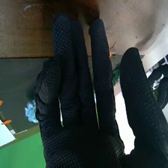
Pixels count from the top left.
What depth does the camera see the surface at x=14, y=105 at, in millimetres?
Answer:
approx. 190 millimetres
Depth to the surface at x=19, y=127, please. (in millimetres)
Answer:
approx. 286 millimetres
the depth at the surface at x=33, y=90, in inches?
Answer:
approx. 7.2 inches
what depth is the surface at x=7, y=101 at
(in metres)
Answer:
approx. 0.172 metres
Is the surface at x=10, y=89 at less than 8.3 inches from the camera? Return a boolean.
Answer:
true
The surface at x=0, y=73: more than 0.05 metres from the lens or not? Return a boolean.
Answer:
true
